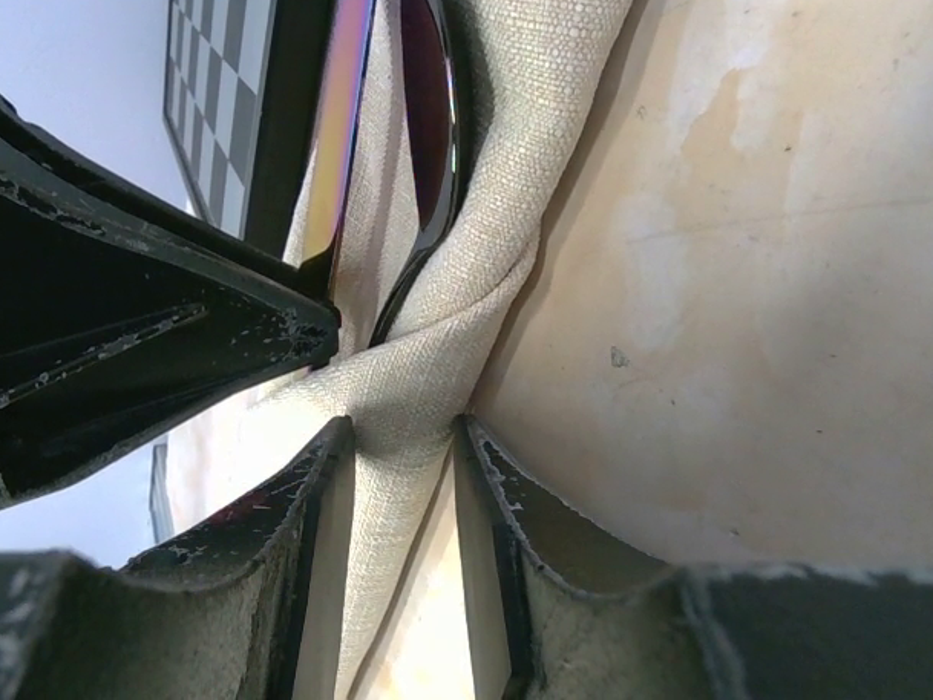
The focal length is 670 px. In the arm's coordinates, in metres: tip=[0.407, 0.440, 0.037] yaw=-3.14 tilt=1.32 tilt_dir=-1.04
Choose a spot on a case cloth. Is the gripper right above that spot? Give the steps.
Case cloth: at (494, 195)
Spot straight below the gripper: (405, 428)
Offset right in the picture ≈ 0.039 m
Offset up in the picture ≈ 0.042 m
Picture right, in the arm's axes = (cos(yaw), sin(yaw)) = (cos(-3.14), sin(-3.14)) = (-1.000, -0.002)
Picture up, in the arm's axes = (-sin(yaw), cos(yaw)) = (0.002, -1.000)
Move = offset right × picture right + offset up × picture up = 0.039 × (-1.000, -0.002) + 0.042 × (0.002, -1.000) = (-0.039, -0.042) m
Goal = tip + move = (0.407, 0.440) + (-0.039, -0.042) = (0.368, 0.398) m
Distance to move = √((-0.039)² + (-0.042)²) = 0.057 m
Lined up (within 0.02 m)? 0.057 ≥ 0.02, so no
